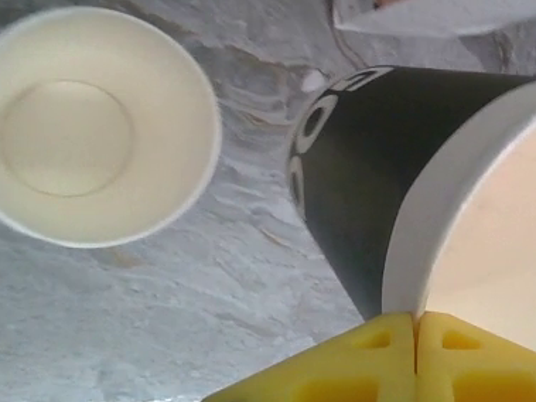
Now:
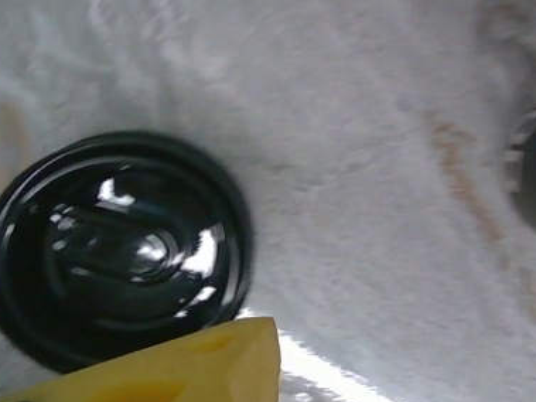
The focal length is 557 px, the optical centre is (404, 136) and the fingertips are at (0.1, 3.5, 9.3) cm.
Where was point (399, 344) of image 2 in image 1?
[1, 354]
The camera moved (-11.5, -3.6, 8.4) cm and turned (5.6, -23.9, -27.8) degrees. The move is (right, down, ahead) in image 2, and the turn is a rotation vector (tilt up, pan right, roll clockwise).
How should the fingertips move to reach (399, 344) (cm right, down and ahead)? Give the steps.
Same point in image 1: (1, 354)
Lens distortion: small
Without the rotation = (1, 354) rotated by (-5.6, 23.9, 27.8) degrees = (220, 238)
Shift in x = 220 − 399 = -179 px
Pixels from centre = 220 − 404 = -184 px
Depth = (focal length × move right − pixels from centre × move ahead) ÷ shift = (557 × (-11.5) − (-184) × 8.4) ÷ (-179) = (-6405.5 − (-1545.6)) ÷ (-179) = -4859.9 ÷ (-179) = 27.2 cm
Right of the camera = (x − centre x) × depth ÷ focal length = (399 − 404) × 27.2 ÷ 557 = -0.2 cm
Down from the camera = (y − centre y) × depth ÷ focal length = (344 − 136) × 27.2 ÷ 557 = 10.2 cm
Offset = (right, down, depth) − fingertips = (-0.2, 10.2, 27.2) − (0.1, 3.5, 9.3) = (-0.3, 6.7, 17.9) cm
Between the fingers? no
